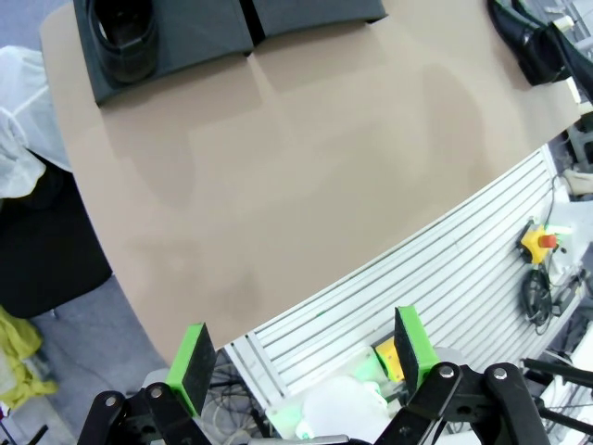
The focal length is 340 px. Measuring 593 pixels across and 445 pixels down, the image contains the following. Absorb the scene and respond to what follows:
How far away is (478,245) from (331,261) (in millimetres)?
456

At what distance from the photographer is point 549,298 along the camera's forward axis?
76.1cm

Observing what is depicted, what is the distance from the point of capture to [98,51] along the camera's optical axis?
27.1 cm

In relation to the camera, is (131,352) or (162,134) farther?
(131,352)

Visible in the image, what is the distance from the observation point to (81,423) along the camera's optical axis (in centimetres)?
110.0

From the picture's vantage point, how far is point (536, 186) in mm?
797

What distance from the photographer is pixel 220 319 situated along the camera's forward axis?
42.8 cm

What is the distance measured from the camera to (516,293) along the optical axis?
2.491 ft

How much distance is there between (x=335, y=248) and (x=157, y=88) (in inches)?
13.44

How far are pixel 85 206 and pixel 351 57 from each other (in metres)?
0.459

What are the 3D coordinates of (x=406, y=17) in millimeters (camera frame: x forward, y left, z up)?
(531, -206, 406)

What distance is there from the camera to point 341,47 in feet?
1.605

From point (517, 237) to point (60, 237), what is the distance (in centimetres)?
125.4

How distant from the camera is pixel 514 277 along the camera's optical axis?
75.7cm

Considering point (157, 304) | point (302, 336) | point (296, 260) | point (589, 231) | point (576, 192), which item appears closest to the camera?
point (157, 304)

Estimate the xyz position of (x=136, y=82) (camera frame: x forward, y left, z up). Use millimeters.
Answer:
(350, 198, 179)

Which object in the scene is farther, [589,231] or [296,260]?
[589,231]
